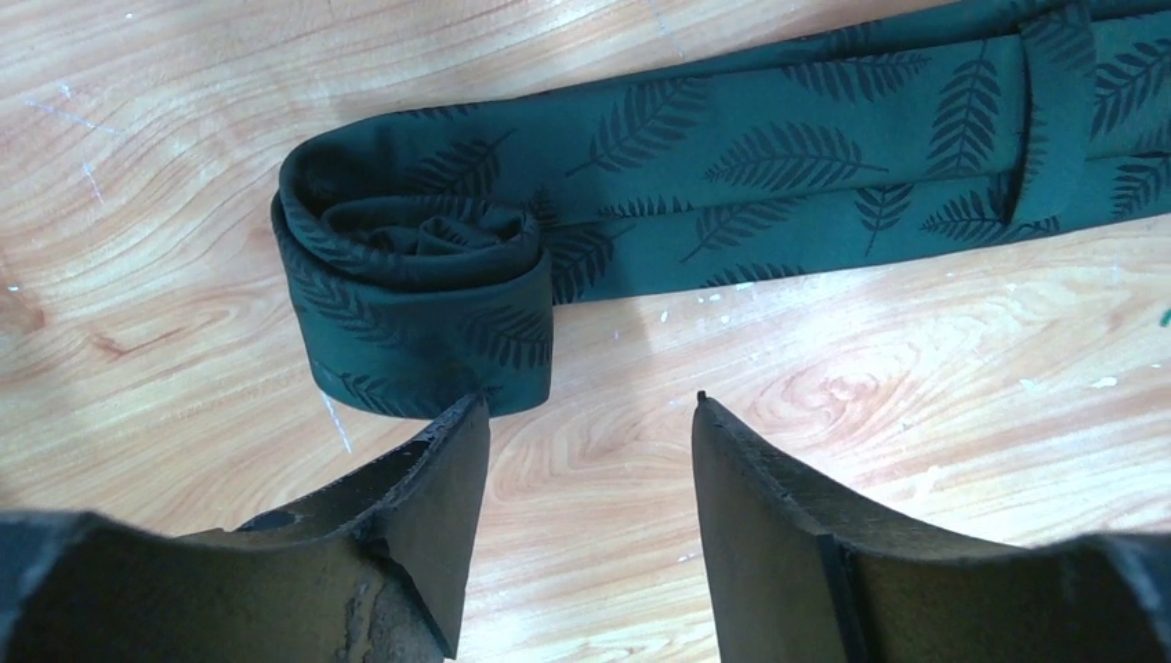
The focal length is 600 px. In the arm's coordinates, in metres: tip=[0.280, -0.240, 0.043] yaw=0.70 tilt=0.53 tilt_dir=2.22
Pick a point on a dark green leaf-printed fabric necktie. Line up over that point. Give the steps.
Dark green leaf-printed fabric necktie: at (945, 130)
Spot straight below the gripper: (587, 357)
Error right in the picture ≈ 0.086 m
Error up in the picture ≈ 0.068 m
Picture right, in the arm's axes = (cos(yaw), sin(yaw)) = (cos(0.70), sin(0.70)) = (0.765, 0.644)
Picture up, in the arm's axes = (-sin(yaw), cos(yaw)) = (-0.644, 0.765)
Move = error right × picture right + error up × picture up = 0.086 × (0.765, 0.644) + 0.068 × (-0.644, 0.765) = (0.022, 0.107) m
New position = tip + move = (0.280, -0.240) + (0.022, 0.107) = (0.302, -0.133) m
Length of the move = √(0.022² + 0.107²) = 0.109 m
Lined up to begin with (within 0.02 m)? 0.109 ≥ 0.02, so no
